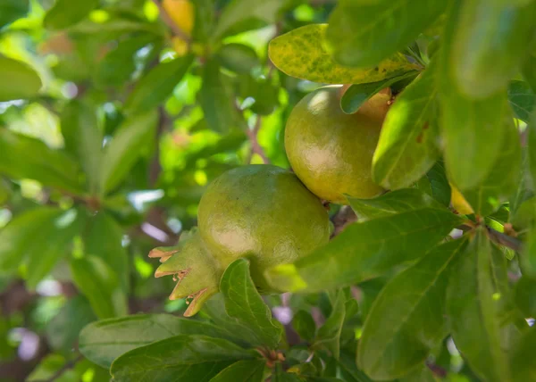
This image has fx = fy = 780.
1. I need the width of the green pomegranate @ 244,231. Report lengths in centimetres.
Somewhere near 4.9 centimetres.
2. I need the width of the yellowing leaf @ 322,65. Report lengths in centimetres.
Somewhere near 2.1 centimetres.
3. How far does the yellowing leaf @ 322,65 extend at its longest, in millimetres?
55 millimetres end to end.
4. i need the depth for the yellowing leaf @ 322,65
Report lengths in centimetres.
It's about 29.1 centimetres away.
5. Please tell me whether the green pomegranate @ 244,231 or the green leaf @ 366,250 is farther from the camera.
Probably the green pomegranate.
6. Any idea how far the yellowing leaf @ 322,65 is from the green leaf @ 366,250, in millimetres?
About 77 millimetres.
